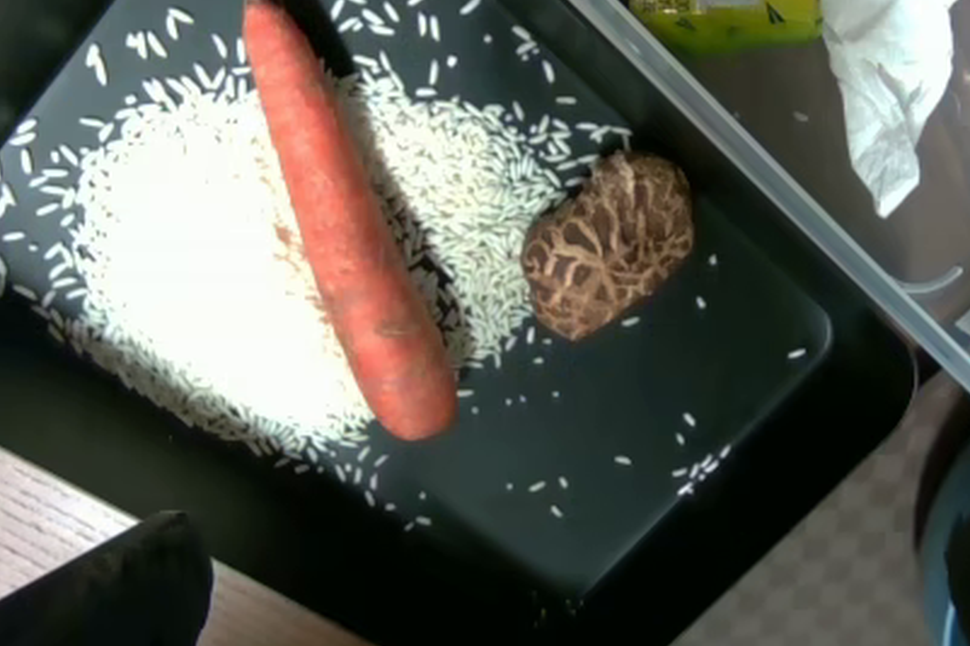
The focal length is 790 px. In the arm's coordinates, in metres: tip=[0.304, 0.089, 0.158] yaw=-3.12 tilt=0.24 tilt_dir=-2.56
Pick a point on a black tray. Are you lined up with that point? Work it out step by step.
Black tray: pixel (530, 601)
Spot straight below the gripper: (472, 211)
Error right in the image: about 0.017 m
Error up in the image: about -0.159 m
Image right, in the arm's axes = (cos(yaw), sin(yaw)) = (cos(-3.12), sin(-3.12)) = (-1.000, -0.022)
Image up, in the arm's axes = (-sin(yaw), cos(yaw)) = (0.022, -1.000)
Move = error right * image right + error up * image up = 0.017 * (-1.000, -0.022) + (-0.159) * (0.022, -1.000) = (-0.020, 0.159) m
Target = tip + move = (0.304, 0.089) + (-0.020, 0.159) = (0.284, 0.248) m
Distance to move = sqrt((-0.020)^2 + 0.159^2) = 0.160 m
Lined up (within 0.02 m)? 0.160 >= 0.02, so no
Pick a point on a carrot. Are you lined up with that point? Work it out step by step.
Carrot: pixel (390, 339)
Spot straight below the gripper: (472, 211)
Error right in the image: about -0.027 m
Error up in the image: about -0.030 m
Image right, in the arm's axes = (cos(yaw), sin(yaw)) = (cos(-3.12), sin(-3.12)) = (-1.000, -0.022)
Image up, in the arm's axes = (-sin(yaw), cos(yaw)) = (0.022, -1.000)
Move = error right * image right + error up * image up = -0.027 * (-1.000, -0.022) + (-0.030) * (0.022, -1.000) = (0.026, 0.031) m
Target = tip + move = (0.304, 0.089) + (0.026, 0.031) = (0.330, 0.120) m
Distance to move = sqrt(0.026^2 + 0.031^2) = 0.040 m
Lined up (within 0.02 m)? 0.040 >= 0.02, so no
